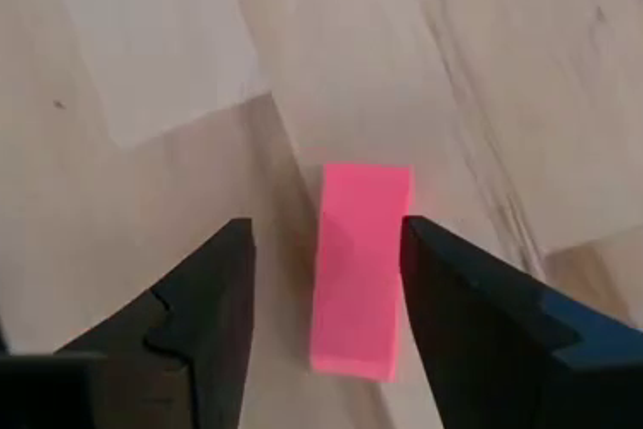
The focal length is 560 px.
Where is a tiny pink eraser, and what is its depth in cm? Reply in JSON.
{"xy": [361, 269], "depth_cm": 12.1}
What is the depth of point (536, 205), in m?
0.12
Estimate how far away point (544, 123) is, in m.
0.12
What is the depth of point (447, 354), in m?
0.08
